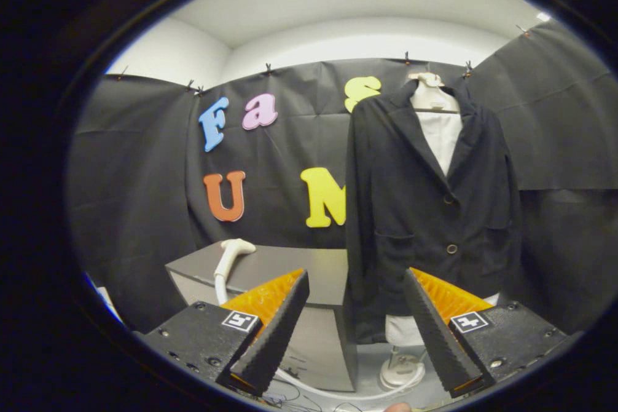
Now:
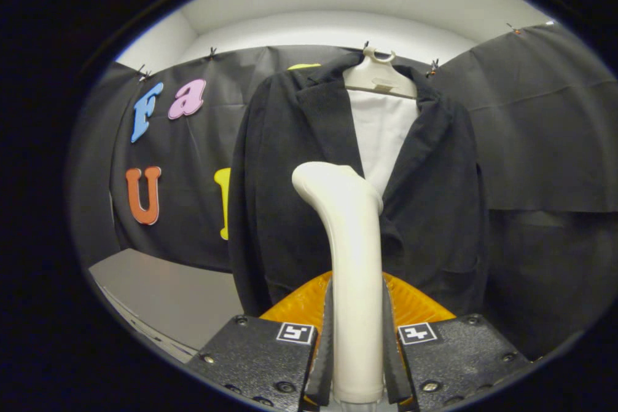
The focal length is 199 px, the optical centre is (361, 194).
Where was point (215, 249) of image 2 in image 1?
[301, 236]
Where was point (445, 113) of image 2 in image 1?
[479, 123]
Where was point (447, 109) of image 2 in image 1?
[481, 119]
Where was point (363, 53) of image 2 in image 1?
[419, 80]
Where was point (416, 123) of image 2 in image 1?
[461, 132]
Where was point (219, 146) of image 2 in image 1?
[301, 150]
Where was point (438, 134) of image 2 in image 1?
[475, 138]
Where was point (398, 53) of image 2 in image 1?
[435, 60]
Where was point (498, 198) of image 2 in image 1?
[529, 180]
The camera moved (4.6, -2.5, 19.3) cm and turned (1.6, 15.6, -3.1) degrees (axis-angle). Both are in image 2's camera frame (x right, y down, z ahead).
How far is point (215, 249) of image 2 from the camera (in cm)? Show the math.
Same point in image 1: (301, 236)
Lens distortion: too large to triangulate
Depth: about 61.1 cm
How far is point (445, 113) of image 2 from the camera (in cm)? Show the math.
Same point in image 1: (479, 123)
Lens distortion: too large to triangulate
Depth: about 28.2 cm
